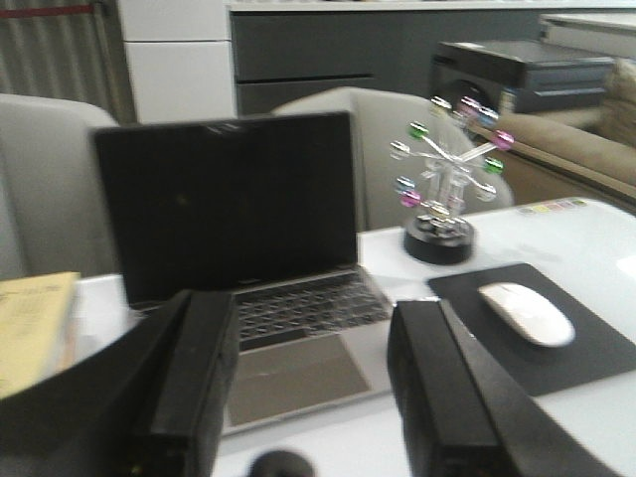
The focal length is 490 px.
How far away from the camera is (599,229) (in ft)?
2.577

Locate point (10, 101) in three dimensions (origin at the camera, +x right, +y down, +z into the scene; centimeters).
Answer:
(-51.9, -19.3, 82.7)

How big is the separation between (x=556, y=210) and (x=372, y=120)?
36.4 centimetres

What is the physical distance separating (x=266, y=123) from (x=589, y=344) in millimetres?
436

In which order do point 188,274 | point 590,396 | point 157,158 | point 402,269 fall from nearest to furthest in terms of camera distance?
point 590,396 → point 157,158 → point 188,274 → point 402,269

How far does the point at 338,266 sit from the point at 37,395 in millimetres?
587

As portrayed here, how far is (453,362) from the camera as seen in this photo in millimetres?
88

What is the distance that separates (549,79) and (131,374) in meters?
2.023

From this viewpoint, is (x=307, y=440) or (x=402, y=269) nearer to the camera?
(x=307, y=440)

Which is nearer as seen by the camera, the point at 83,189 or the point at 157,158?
the point at 157,158

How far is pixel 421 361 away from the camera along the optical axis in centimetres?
8.9

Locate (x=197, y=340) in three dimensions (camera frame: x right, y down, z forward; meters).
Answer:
(-0.024, 0.024, 0.095)

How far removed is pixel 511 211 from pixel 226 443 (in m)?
0.621

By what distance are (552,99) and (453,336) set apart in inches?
79.24

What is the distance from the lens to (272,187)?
59.2cm

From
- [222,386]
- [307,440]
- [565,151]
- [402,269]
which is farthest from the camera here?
[565,151]

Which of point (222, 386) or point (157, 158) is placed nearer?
point (222, 386)

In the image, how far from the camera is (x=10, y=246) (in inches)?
33.13

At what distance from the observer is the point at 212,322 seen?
10.0 cm

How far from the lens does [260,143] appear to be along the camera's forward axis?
57.3 centimetres

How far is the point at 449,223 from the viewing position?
69.9cm

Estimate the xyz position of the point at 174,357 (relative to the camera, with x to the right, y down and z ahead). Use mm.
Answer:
(-26, 26, 90)

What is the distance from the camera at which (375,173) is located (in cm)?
91.6
